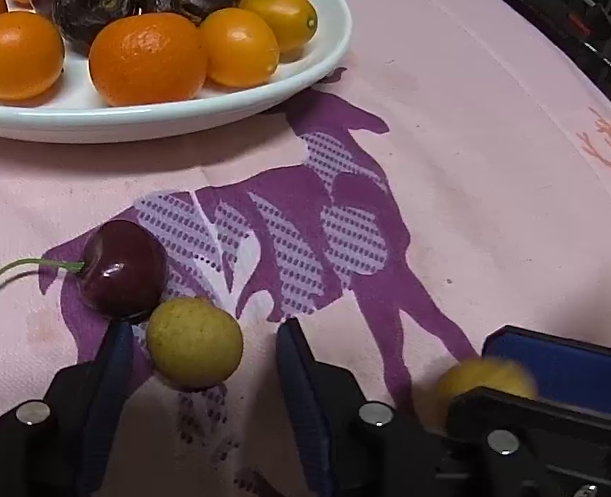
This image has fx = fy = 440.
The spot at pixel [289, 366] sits 4.3 inches from the camera.
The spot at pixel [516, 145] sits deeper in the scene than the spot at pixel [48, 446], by 6.6 inches.
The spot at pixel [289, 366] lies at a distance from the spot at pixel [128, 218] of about 2.9 inches.
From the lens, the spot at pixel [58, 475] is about 2.3 inches away.
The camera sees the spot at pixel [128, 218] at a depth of 5.5 inches.
